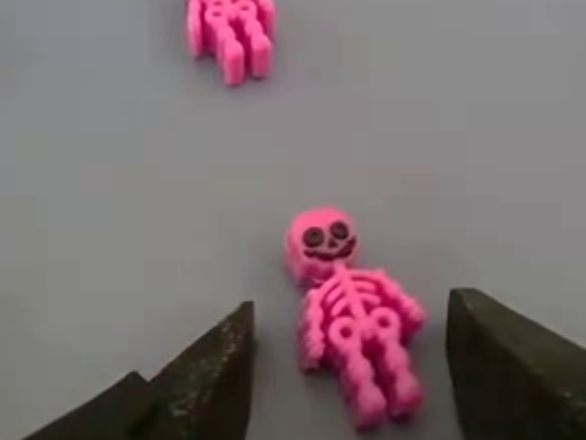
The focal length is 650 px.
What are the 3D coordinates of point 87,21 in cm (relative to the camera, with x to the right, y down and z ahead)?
(-4.7, -4.5, 14.6)

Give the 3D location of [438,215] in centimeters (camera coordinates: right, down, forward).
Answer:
(2.7, -0.1, 12.2)

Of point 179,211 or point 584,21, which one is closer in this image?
point 179,211

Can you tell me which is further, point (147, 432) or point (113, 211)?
point (113, 211)

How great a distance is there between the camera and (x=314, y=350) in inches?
3.99

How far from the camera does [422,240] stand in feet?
0.39

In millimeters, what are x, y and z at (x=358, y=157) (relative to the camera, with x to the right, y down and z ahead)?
(13, -12, 129)

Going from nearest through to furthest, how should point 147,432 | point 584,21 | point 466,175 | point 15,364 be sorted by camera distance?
point 147,432
point 15,364
point 466,175
point 584,21

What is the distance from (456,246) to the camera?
119 millimetres

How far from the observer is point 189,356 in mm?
80

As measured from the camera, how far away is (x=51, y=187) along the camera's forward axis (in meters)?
0.12

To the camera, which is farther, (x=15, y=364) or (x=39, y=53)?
(x=39, y=53)

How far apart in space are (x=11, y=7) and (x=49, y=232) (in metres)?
0.06

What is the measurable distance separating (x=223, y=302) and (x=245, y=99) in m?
0.05

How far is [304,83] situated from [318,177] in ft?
0.08

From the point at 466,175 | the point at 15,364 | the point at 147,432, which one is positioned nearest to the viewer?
the point at 147,432

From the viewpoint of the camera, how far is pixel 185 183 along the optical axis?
125mm

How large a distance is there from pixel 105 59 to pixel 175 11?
21 millimetres

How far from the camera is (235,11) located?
0.14 metres

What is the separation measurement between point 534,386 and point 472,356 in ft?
0.06

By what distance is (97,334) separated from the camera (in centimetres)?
10.9

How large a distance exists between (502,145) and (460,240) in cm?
2.4

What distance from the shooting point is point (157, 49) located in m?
0.14
